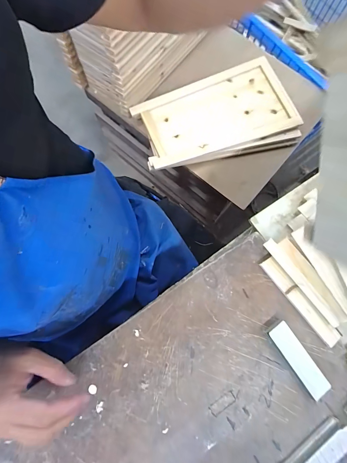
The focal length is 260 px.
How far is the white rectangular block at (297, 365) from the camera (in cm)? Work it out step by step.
Opposite edges: (274, 326), (324, 394)
Actual size: about 12.5 cm
Apparent size = sqrt((324 - 274)^2 + (394 - 326)^2) = 84 px
Depth = focal length * actual size / apparent size = 260 * 12.5 / 84 = 38.7 cm
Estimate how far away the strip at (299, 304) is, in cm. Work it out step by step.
Opposite edges: (263, 261), (336, 343)
Actual size: about 17.0 cm
Apparent size = sqrt((336 - 263)^2 + (343 - 261)^2) = 110 px
Depth = focal length * actual size / apparent size = 260 * 17.0 / 110 = 40.2 cm
